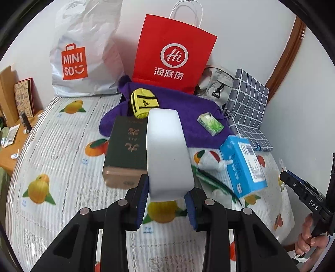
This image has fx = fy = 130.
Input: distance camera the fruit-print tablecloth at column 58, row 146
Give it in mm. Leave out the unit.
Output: 210
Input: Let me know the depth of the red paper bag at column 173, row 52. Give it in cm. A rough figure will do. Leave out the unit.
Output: 31
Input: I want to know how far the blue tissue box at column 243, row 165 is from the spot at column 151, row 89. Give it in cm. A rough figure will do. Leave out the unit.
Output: 35
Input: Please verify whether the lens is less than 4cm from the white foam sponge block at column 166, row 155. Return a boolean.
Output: false
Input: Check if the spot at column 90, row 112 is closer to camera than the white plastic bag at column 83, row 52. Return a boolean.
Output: false
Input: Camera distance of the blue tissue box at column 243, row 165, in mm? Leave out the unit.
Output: 255
